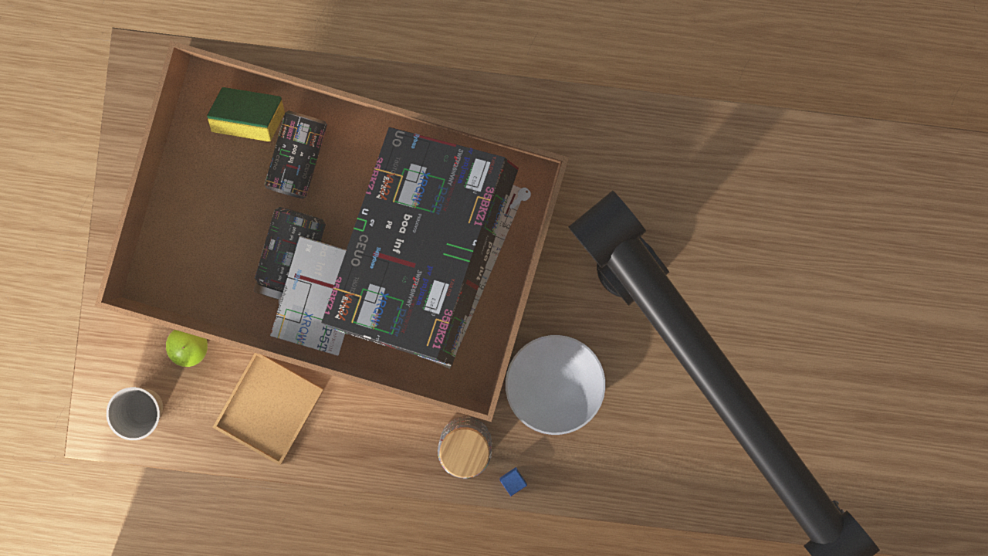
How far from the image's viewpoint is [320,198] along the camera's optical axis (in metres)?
3.178

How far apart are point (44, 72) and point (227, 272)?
80.7 centimetres

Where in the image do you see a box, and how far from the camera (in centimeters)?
(421, 245), 295.3 centimeters

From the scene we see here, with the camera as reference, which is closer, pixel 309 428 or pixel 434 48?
pixel 309 428

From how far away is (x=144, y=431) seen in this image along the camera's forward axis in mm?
3125

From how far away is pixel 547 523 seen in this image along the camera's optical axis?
3805 millimetres

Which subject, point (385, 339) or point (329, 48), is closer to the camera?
point (385, 339)

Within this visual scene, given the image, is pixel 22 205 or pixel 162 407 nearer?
pixel 162 407

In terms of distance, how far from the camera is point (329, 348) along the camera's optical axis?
9.986 feet

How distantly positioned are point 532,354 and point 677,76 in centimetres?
82.0

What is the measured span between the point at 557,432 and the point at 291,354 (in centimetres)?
42.1

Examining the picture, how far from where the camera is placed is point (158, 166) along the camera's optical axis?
3.171 metres

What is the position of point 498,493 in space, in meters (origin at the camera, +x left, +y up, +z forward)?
(-0.007, -0.331, 3.197)

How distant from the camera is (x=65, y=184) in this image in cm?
378.3

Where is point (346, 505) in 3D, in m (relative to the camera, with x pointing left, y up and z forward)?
(0.269, -0.416, 3.804)

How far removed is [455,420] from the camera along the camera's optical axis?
3157 millimetres

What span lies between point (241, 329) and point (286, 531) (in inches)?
28.75

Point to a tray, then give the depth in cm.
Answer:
(268, 408), 319.0 cm

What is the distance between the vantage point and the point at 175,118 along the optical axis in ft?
10.413
